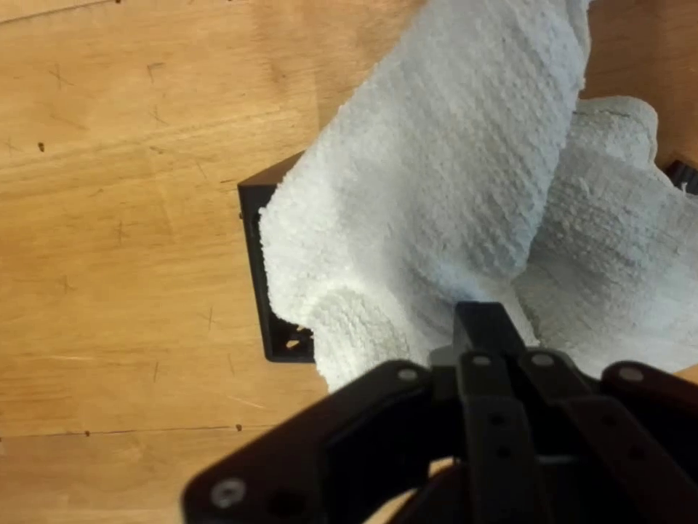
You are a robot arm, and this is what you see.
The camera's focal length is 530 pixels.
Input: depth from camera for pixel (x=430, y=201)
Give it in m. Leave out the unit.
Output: 0.161
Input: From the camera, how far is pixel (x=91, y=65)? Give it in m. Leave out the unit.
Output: 0.348
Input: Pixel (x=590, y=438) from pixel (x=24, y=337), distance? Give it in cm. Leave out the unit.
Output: 45.3
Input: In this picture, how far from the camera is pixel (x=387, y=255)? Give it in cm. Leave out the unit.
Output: 16.7
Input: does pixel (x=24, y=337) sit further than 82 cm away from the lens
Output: no
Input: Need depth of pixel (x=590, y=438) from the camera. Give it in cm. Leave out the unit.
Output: 9.0
